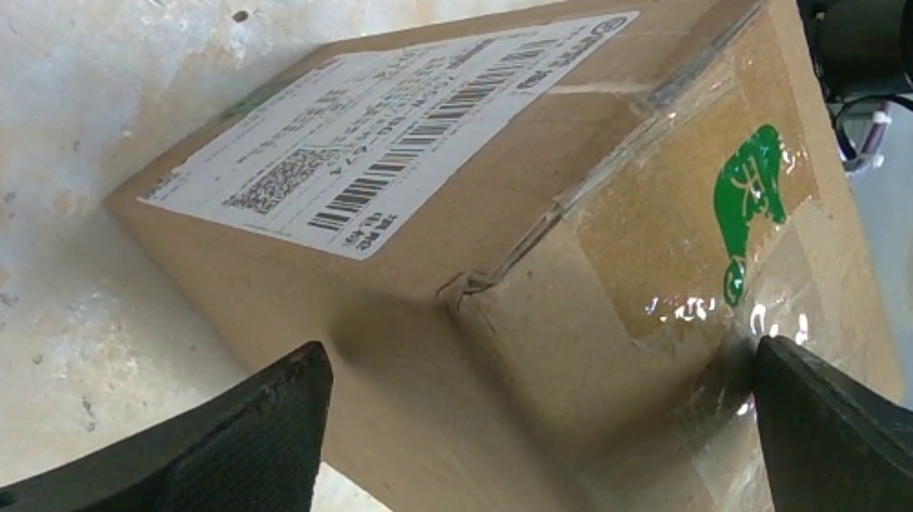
- Relative to the white label at column 336, row 159, is a rightward gripper move in the camera view a move away from or toward it?
- away from
- If the gripper swept sideways toward the white label at column 336, row 159, which of its sides, right or left, would the gripper reach last, as seen from the camera?
- left
